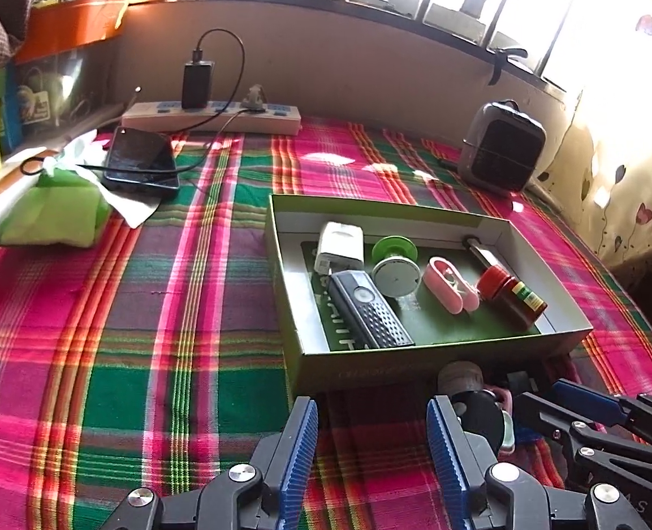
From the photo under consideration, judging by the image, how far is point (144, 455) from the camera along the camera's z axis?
13.2 cm

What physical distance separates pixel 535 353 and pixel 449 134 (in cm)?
54.7

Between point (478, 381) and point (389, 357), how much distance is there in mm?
56

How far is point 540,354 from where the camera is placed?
220 millimetres

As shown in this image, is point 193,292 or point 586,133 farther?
point 586,133

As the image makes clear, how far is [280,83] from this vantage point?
1.847ft

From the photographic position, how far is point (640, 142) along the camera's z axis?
48.4cm

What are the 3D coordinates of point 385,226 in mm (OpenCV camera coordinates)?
(51, -34, 299)

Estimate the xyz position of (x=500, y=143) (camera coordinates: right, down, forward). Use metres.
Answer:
(0.244, -0.185, 0.440)

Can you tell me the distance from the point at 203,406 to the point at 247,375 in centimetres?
3.1

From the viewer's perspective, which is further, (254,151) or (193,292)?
(254,151)

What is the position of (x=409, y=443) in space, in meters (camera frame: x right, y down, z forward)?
(0.043, 0.095, 0.164)

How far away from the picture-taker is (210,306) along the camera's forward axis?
0.211m

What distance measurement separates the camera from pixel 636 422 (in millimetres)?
131

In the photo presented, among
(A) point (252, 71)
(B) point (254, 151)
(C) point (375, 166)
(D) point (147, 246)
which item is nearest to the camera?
(D) point (147, 246)

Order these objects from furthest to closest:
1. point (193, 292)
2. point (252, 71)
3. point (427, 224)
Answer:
point (252, 71)
point (427, 224)
point (193, 292)

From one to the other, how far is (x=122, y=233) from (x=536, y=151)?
1.735 ft

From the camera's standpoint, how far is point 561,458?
0.535 feet

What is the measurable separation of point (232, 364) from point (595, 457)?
186 mm

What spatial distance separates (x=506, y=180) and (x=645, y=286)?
30.19 inches

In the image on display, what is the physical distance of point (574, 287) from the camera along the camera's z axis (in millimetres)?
339

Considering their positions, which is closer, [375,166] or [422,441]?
[422,441]

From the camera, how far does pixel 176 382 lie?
16.6 centimetres
